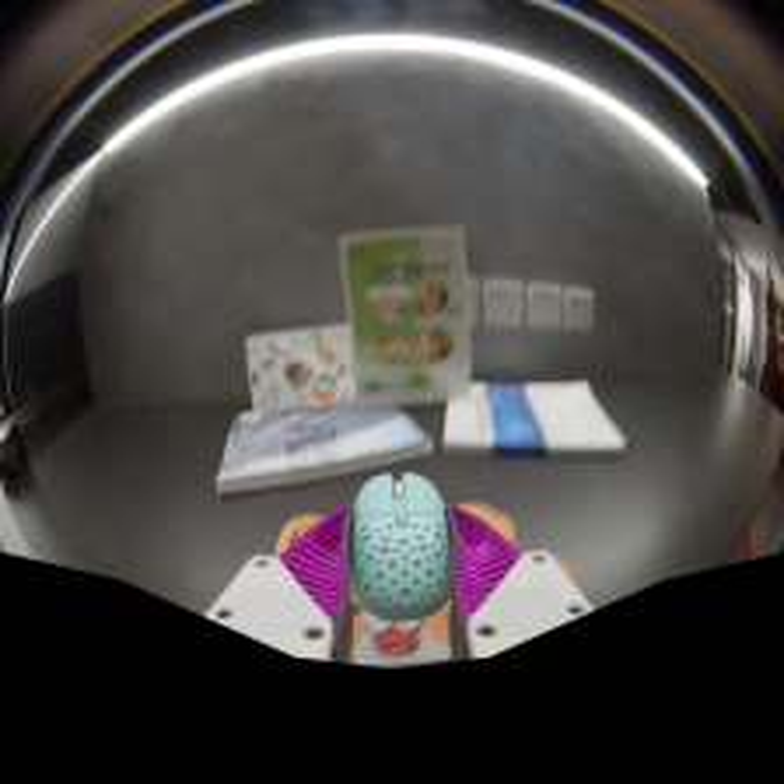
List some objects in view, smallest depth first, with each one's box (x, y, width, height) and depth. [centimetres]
1. white and blue book: [217, 402, 217, 92], 45.7 cm
2. white and blue book: [444, 382, 182, 73], 46.8 cm
3. green menu sign: [340, 228, 129, 174], 50.8 cm
4. white patterned card: [245, 326, 112, 84], 57.8 cm
5. white wall socket: [466, 276, 17, 50], 58.4 cm
6. white wall socket: [483, 276, 42, 53], 58.7 cm
7. white wall socket: [528, 284, 36, 45], 59.0 cm
8. white wall socket: [564, 287, 31, 45], 59.6 cm

